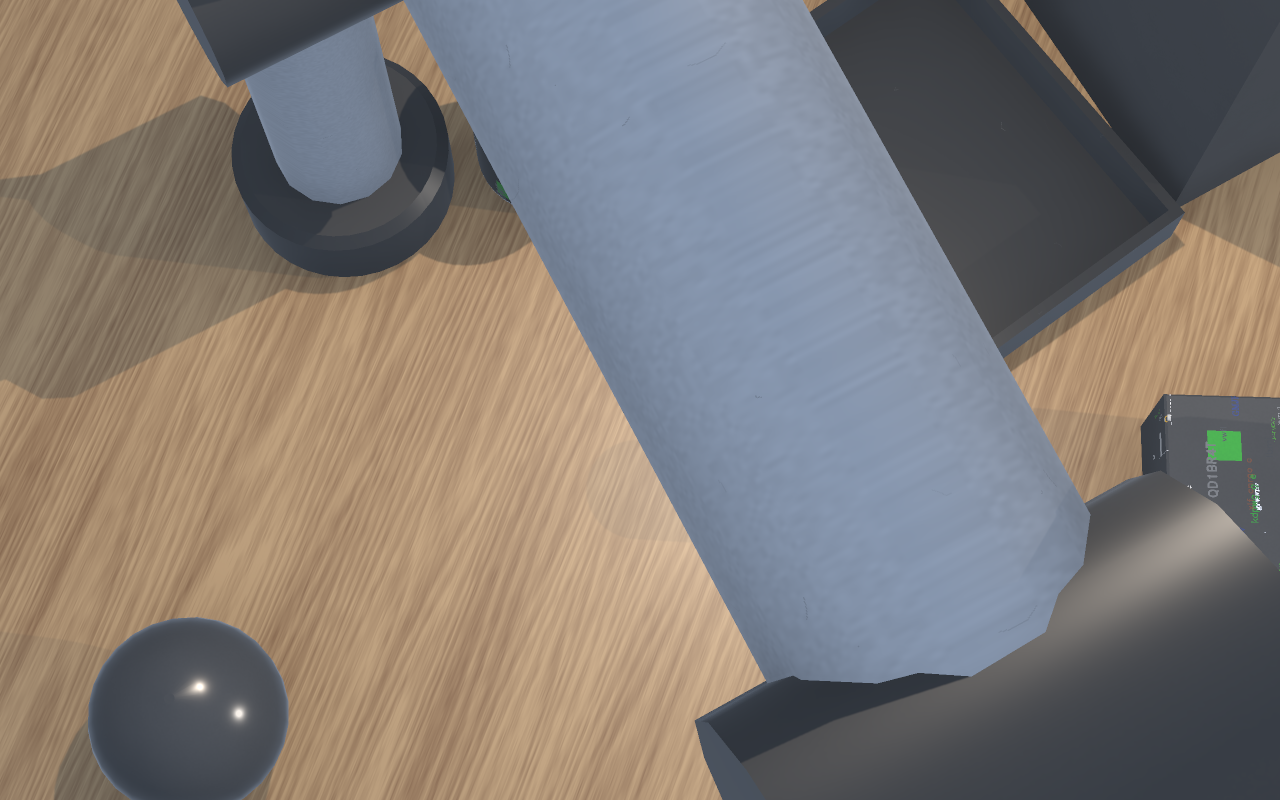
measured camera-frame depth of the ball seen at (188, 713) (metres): 0.74
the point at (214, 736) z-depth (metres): 0.74
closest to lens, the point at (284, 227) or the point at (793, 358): point at (793, 358)
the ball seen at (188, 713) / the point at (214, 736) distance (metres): 0.01
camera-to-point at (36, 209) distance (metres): 0.86
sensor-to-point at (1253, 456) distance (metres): 0.79
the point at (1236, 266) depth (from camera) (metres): 0.85
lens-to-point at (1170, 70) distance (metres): 0.80
